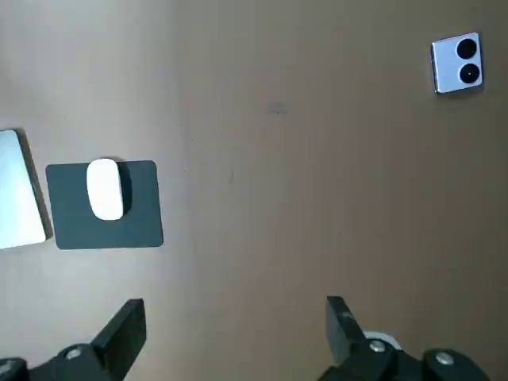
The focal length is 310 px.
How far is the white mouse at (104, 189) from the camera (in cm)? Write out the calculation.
Actual size ≈ 11.3 cm
Opposite edges: (100, 159), (108, 220)
Size in pixels = sqrt((108 - 100)^2 + (220 - 159)^2) = 62 px
Depth = focal length * actual size / size in pixels = 310 * 11.3 / 62 = 56.5 cm
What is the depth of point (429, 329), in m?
0.597
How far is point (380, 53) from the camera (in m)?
0.521
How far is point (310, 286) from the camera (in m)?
0.589
